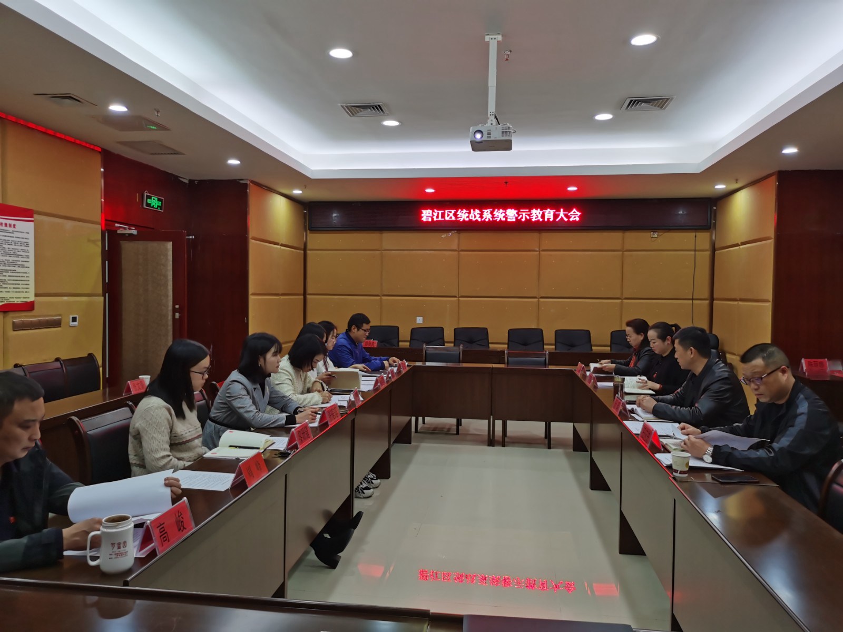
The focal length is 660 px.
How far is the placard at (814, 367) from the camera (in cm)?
584.0
